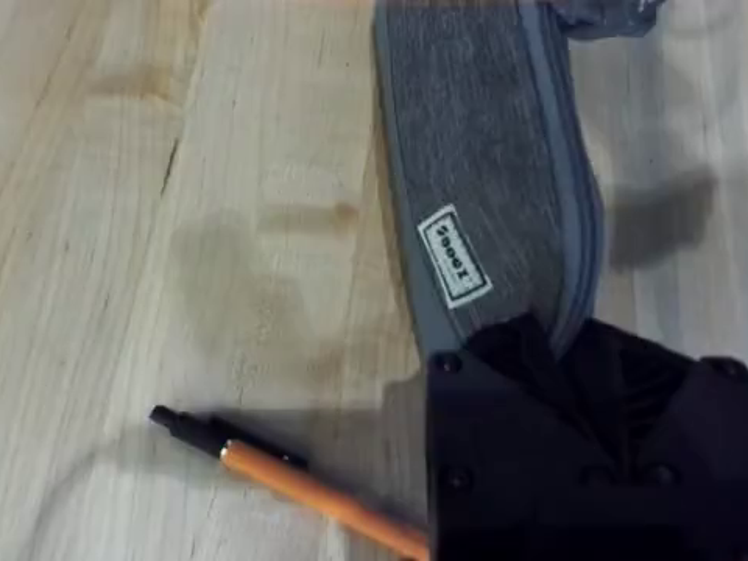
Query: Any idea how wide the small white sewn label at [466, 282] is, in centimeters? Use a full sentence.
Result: Side to side, the width of the small white sewn label at [466, 282] is about 1.7 centimeters.
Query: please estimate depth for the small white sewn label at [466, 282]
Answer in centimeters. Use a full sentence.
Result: The distance from the camera to the small white sewn label at [466, 282] is 22.1 centimeters.
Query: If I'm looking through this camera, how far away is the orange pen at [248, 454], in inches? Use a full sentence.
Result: The orange pen at [248, 454] has a depth from the camera of 8.7 inches.
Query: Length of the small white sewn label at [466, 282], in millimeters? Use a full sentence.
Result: The object referred to as the small white sewn label at [466, 282] is roughly 36 millimeters long.
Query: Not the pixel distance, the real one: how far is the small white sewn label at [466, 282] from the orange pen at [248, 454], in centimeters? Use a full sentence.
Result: The 3D distance between the small white sewn label at [466, 282] and the orange pen at [248, 454] comes to 10.8 centimeters.
